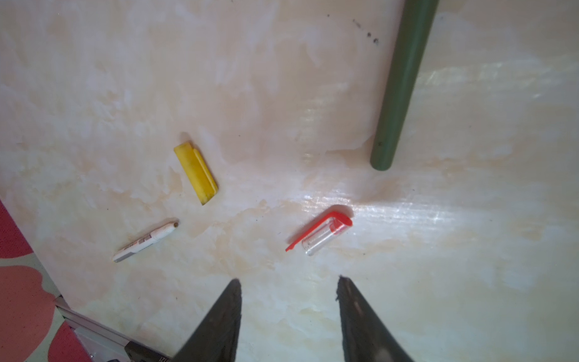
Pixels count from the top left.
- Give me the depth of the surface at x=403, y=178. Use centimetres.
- about 11.0 cm
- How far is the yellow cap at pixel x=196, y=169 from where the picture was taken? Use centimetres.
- about 14.4 cm
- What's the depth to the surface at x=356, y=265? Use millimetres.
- about 141 mm
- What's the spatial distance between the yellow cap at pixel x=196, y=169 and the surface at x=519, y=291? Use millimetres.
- about 196 mm
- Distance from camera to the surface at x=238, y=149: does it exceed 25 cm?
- no
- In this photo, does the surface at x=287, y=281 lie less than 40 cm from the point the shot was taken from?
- yes
